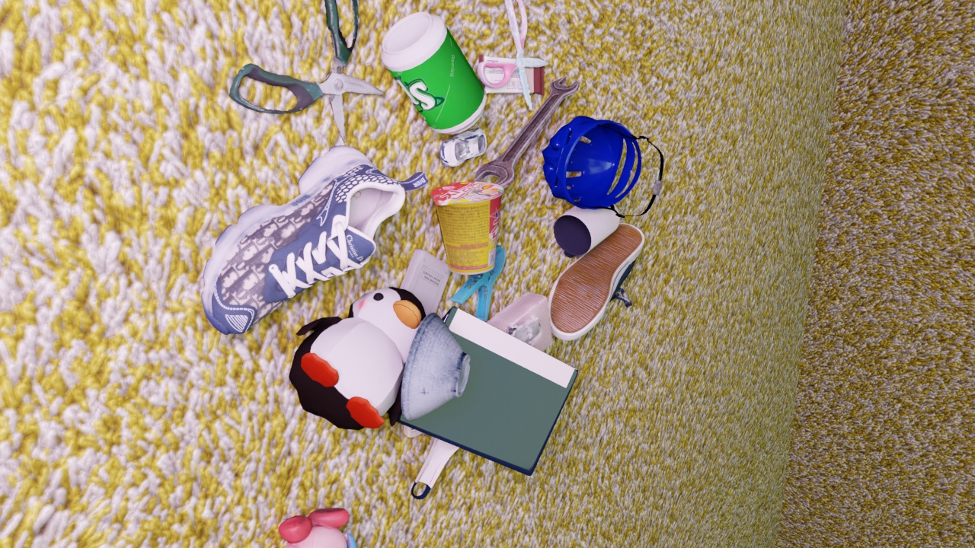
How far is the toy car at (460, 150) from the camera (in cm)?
98.8
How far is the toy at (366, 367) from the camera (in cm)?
87.1
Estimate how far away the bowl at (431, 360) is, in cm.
86.2
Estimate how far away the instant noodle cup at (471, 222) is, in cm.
97.6
